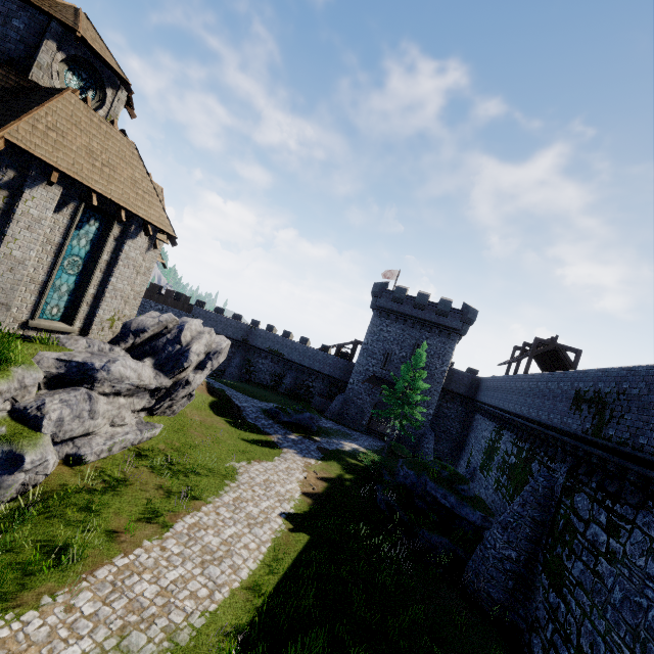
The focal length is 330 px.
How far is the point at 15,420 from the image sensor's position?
387 inches

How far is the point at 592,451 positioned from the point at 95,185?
1979 cm

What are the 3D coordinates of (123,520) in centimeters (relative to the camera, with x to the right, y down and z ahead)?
(-642, 610, 1030)

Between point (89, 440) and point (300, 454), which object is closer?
point (89, 440)

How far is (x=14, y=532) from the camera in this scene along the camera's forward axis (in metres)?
8.09

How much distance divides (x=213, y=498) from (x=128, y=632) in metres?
6.16

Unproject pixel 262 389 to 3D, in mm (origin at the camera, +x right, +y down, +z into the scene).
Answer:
(-7913, 7663, 39875)

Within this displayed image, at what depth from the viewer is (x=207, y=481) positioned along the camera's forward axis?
47.3ft

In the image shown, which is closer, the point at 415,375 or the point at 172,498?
the point at 172,498

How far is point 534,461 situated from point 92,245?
22309 millimetres

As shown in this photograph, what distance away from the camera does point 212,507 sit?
12.8 meters

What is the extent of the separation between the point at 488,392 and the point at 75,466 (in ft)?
97.7

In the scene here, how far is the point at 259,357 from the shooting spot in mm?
46062

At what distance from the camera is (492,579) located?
43.1 feet

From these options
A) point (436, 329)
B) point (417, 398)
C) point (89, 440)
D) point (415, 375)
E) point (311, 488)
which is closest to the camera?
point (89, 440)

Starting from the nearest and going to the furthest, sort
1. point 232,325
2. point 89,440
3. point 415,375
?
point 89,440, point 415,375, point 232,325

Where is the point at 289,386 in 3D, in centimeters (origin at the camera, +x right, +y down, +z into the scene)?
(-493, 790, 4319)

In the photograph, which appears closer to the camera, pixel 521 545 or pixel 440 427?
pixel 521 545

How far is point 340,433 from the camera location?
32.1m

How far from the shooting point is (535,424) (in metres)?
16.4

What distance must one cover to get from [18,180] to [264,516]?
48.5ft

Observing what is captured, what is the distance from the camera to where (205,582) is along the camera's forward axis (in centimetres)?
927

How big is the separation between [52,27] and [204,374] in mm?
15889
